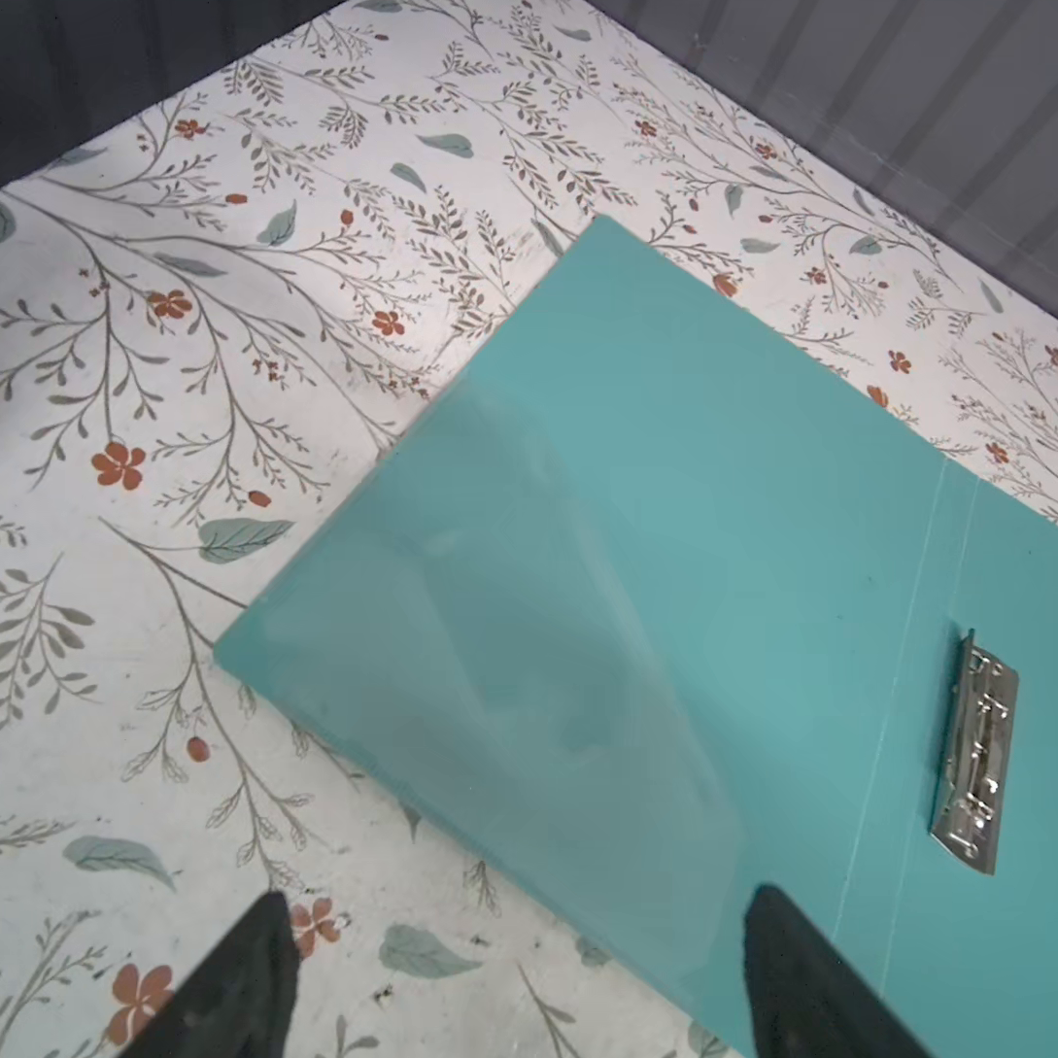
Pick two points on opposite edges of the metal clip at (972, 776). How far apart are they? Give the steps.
Real span ≈ 9.3 cm
Edge pixels: (961, 860), (989, 654)
Apparent span = sqrt((989 - 961)^2 + (860 - 654)^2) = 208 px
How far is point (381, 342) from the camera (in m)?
0.296
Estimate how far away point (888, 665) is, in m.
0.295
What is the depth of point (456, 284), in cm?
32.3
